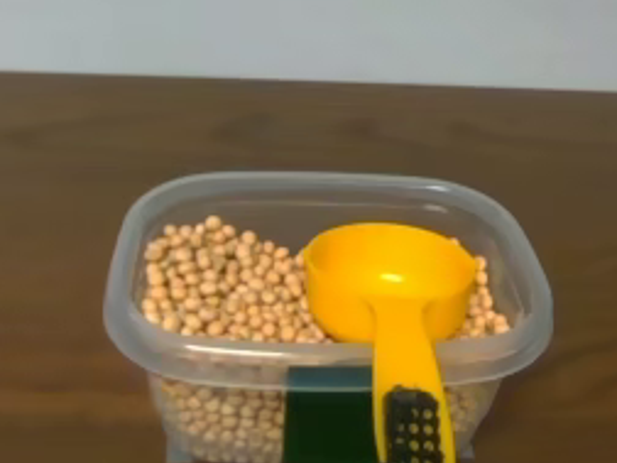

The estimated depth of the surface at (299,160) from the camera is 514 mm.
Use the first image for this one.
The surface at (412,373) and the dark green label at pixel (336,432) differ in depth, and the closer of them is the surface at (412,373).
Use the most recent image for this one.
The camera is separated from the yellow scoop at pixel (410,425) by 223 mm.
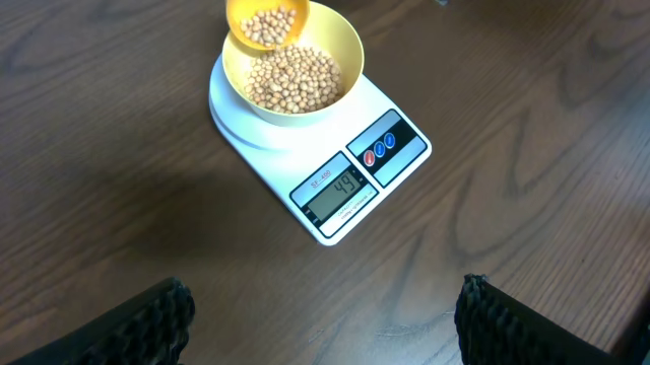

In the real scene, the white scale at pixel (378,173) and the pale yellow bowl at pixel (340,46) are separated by 127 mm, point to point.
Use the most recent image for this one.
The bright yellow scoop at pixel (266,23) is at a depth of 297 mm.
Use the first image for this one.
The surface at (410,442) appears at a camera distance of 217 mm.
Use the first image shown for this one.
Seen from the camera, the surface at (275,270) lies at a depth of 335 mm.
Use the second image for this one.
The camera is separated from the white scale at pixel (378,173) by 323 mm.
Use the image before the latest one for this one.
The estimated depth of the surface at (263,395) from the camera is 272 mm.
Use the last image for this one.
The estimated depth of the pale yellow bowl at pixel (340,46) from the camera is 313 mm.
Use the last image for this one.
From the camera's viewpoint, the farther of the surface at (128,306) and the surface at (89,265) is the surface at (89,265).
